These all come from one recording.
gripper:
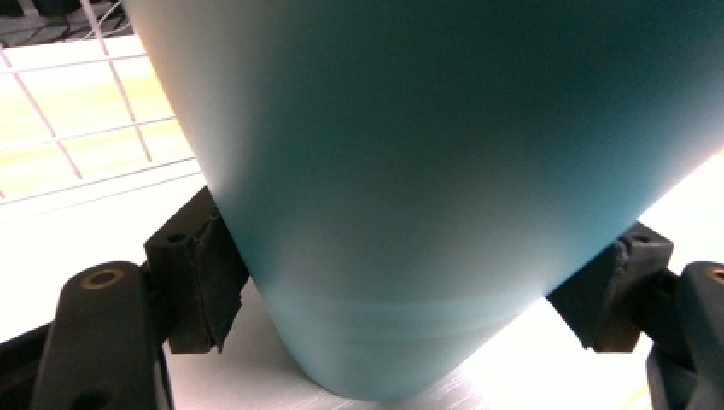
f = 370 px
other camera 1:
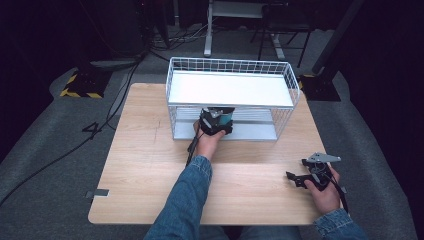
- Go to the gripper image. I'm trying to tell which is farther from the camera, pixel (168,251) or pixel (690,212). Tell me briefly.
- pixel (690,212)
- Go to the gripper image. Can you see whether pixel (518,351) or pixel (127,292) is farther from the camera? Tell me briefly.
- Pixel (518,351) is farther.
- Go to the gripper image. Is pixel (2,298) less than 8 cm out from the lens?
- no
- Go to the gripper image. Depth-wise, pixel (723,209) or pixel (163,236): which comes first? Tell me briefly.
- Going with pixel (163,236).
